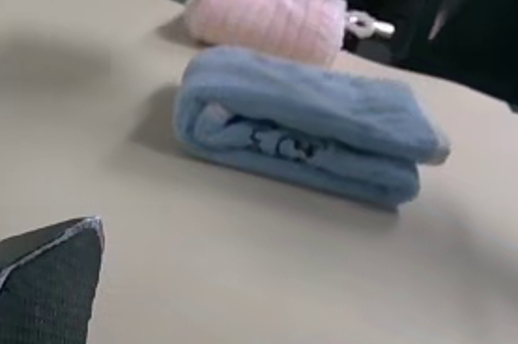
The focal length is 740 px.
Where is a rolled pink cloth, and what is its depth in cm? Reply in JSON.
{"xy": [262, 21], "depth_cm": 62.0}
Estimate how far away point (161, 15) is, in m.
0.688
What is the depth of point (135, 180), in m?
0.364
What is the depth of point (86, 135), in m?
0.397
